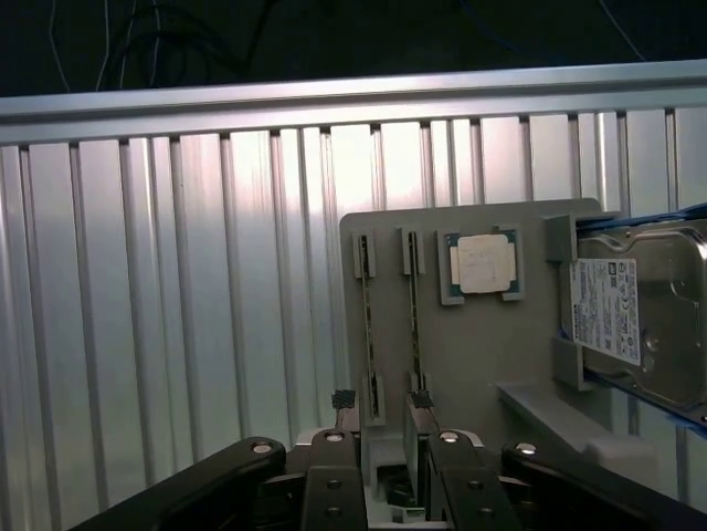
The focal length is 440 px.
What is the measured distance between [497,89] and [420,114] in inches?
2.60

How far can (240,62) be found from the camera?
1.160 m

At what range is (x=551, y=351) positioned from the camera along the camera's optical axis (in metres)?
0.343

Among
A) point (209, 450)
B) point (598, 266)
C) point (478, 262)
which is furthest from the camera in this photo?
point (209, 450)

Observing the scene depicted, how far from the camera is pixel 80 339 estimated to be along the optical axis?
34.6cm

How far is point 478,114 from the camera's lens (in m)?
0.348

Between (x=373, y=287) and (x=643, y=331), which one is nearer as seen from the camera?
(x=643, y=331)

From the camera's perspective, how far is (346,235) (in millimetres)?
341

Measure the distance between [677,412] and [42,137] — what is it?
47.0 cm

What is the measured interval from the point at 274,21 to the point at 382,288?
1083 mm

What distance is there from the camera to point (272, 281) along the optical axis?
348mm

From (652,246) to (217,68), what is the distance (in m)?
1.199

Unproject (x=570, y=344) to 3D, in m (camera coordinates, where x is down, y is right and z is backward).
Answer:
(0.054, 0.160, -0.317)

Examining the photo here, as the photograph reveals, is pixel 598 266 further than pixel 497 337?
No

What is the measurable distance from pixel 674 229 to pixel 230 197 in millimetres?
294

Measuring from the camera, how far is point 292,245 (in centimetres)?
34.7

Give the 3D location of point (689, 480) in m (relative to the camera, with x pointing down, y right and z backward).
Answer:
(0.174, 0.280, -0.357)

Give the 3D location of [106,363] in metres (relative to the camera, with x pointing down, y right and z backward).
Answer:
(0.074, -0.198, -0.347)

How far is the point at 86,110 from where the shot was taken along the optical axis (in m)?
0.341

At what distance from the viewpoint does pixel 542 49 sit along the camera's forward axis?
46.04 inches

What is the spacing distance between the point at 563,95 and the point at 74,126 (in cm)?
39.4

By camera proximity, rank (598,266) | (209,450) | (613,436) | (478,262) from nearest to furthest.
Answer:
(613,436) < (598,266) < (478,262) < (209,450)

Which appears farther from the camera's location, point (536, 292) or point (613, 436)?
point (536, 292)
